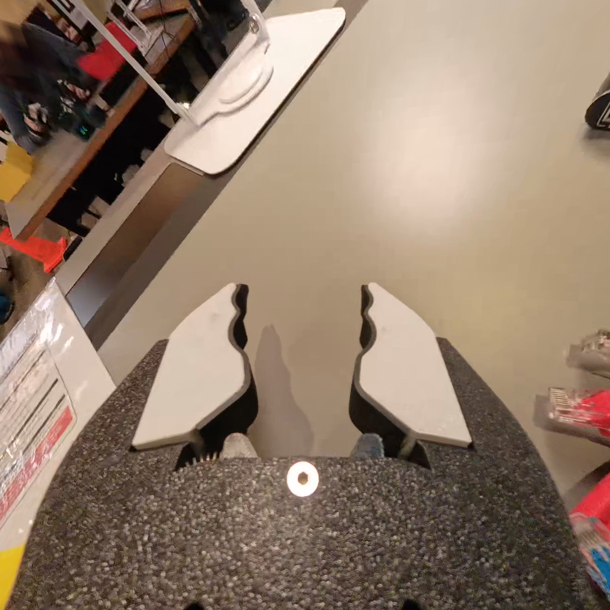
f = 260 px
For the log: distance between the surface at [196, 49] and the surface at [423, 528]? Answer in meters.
2.053 m
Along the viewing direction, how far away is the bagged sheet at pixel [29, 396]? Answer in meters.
0.274 m
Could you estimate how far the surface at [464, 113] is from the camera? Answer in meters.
0.169 m
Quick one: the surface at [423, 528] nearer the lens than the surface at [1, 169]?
yes
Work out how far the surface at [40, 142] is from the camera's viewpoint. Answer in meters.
1.442 m
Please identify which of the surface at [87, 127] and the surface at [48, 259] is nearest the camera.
the surface at [87, 127]
